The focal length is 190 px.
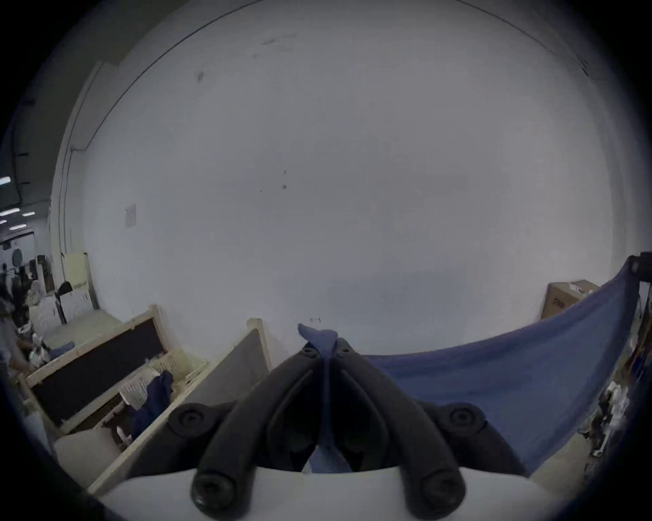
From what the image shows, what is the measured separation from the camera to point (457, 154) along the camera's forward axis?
0.55m

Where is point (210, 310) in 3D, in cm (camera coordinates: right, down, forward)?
(-62.0, 26.4, 89.0)

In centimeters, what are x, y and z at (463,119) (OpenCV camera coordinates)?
(55.3, -57.3, 50.6)

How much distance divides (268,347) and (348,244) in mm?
633

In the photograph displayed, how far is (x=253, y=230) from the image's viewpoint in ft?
2.48

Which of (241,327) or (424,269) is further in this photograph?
(241,327)

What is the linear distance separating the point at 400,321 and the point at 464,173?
64.3 cm

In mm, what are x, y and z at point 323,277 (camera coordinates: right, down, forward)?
(-13, 62, 742)

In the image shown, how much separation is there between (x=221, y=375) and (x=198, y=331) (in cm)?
60.7

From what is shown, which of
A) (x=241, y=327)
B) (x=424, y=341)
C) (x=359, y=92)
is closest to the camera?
(x=359, y=92)

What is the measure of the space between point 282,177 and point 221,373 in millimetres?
746

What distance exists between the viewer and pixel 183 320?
964 mm

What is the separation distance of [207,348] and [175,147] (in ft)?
3.97

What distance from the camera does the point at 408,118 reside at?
55.8cm

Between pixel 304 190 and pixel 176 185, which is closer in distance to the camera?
pixel 304 190

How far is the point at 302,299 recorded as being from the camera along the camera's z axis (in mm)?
777

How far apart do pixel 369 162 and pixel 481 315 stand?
0.80 m

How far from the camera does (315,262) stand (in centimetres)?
73.6

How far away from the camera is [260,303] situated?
32.19 inches

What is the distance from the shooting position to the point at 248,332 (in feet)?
2.40

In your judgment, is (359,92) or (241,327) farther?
(241,327)

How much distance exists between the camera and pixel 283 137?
0.66m

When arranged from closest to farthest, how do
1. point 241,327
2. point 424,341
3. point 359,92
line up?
1. point 359,92
2. point 424,341
3. point 241,327
